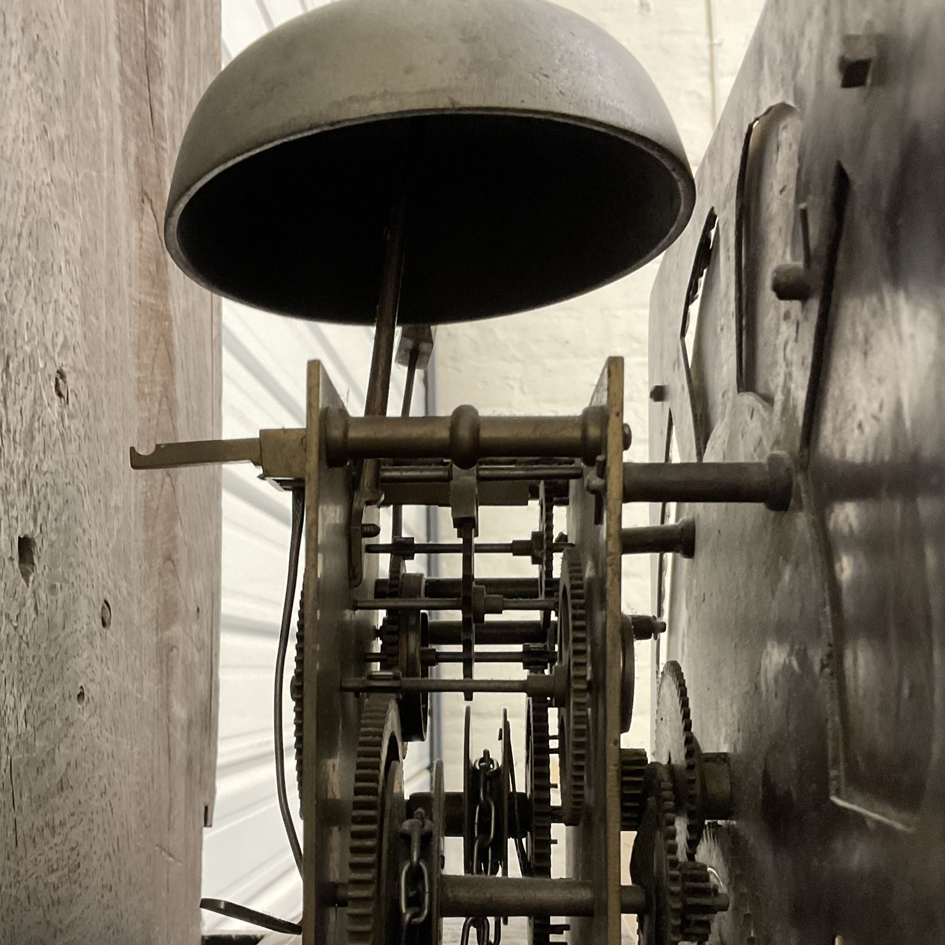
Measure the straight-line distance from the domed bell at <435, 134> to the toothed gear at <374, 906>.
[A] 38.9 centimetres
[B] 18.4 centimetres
[B]
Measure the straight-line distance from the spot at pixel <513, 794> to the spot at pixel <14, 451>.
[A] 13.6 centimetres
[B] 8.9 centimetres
[A]
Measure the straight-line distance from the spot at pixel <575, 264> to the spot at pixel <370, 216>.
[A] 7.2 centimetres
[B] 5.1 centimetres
[B]
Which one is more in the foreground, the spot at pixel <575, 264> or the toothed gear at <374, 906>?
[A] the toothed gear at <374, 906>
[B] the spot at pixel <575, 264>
[A]
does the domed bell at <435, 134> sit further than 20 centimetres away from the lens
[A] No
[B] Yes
[B]
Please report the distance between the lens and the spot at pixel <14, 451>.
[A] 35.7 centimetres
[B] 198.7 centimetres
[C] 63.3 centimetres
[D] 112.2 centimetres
[A]
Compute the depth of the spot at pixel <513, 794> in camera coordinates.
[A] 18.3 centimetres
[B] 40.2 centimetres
[B]
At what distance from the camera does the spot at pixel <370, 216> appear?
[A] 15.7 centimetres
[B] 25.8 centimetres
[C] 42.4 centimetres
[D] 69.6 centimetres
[C]
